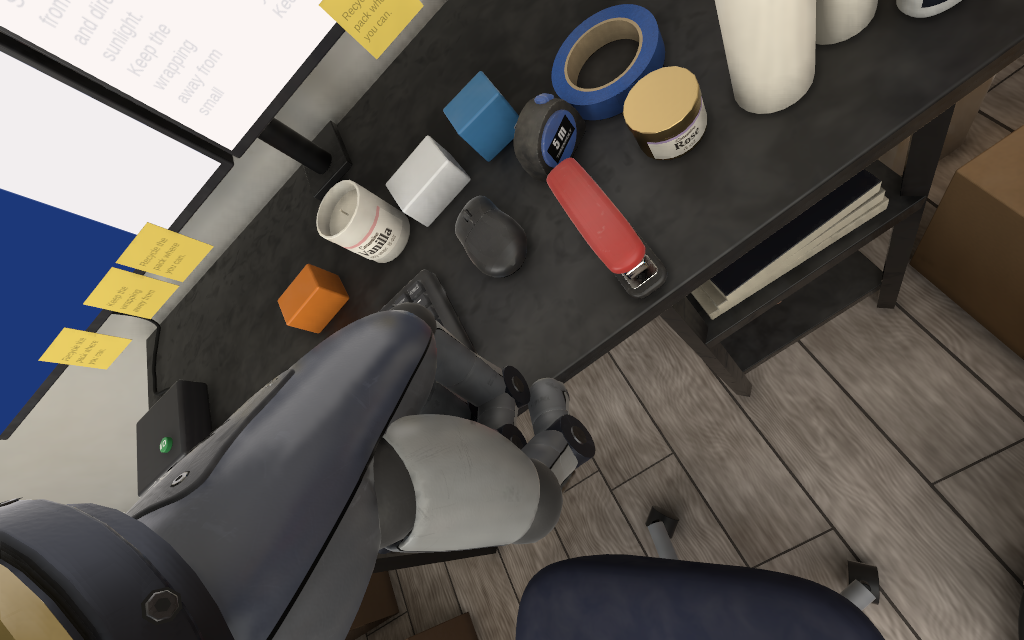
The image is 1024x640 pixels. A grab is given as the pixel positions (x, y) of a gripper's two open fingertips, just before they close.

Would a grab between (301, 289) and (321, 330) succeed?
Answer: Yes

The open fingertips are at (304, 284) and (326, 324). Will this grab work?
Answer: Yes

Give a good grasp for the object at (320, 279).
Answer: [[303, 331], [330, 269]]

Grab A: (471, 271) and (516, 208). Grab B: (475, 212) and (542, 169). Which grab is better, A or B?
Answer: A

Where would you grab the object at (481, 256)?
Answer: [[471, 269], [518, 210]]

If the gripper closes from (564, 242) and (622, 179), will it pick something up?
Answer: Yes

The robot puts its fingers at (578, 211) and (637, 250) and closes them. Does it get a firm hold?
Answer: No

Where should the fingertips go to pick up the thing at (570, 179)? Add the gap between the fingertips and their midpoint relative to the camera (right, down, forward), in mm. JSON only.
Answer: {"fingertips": [[574, 240], [625, 198]], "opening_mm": 57, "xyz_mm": [78, -89, 418]}

